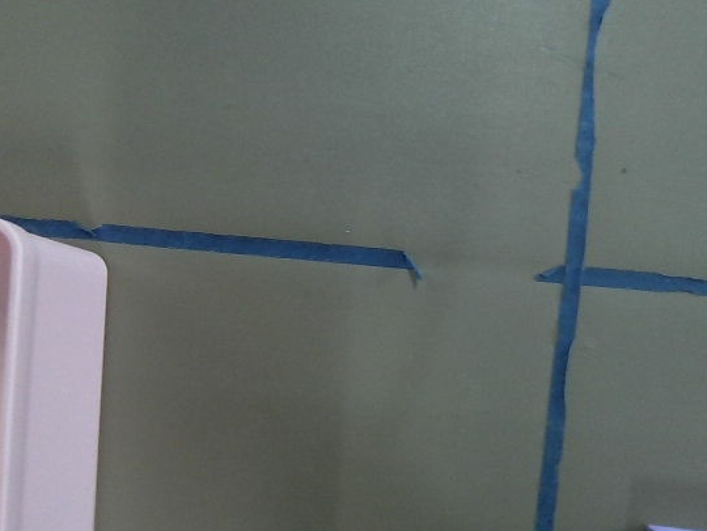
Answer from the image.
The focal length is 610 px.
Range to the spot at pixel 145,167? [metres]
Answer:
I'd say 0.34 metres.
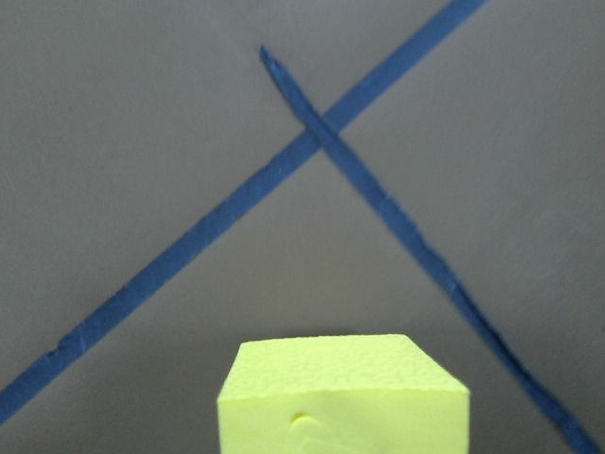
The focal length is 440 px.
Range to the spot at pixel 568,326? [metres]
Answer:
I'd say 0.19 metres.
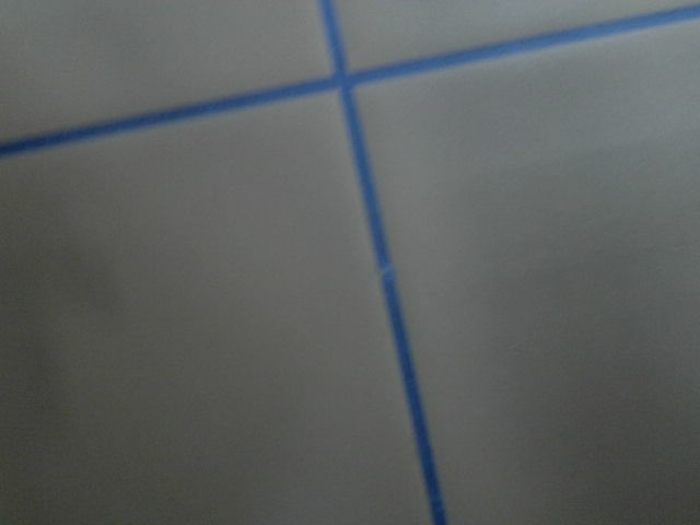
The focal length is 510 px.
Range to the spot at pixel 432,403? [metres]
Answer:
I'd say 0.35 metres.
